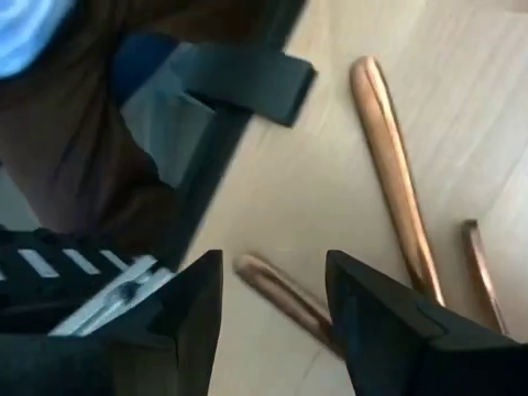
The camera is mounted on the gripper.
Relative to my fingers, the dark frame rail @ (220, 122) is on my left.
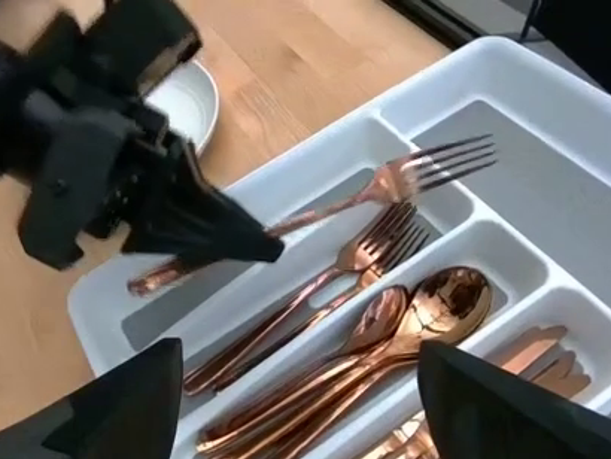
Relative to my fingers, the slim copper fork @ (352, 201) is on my right.
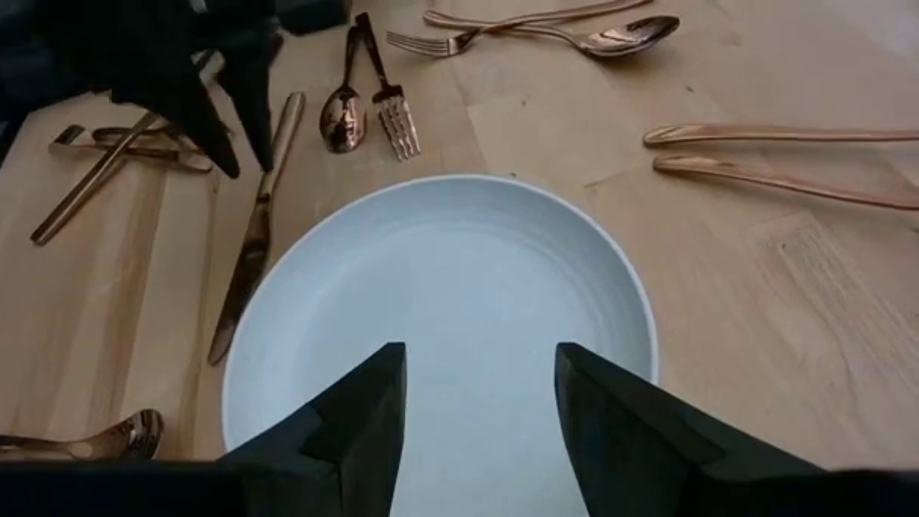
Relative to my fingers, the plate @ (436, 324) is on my left.
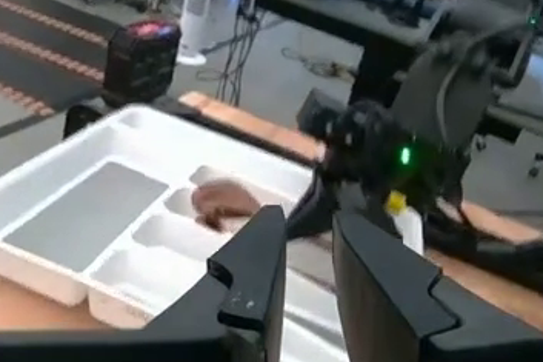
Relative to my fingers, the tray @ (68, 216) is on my left.
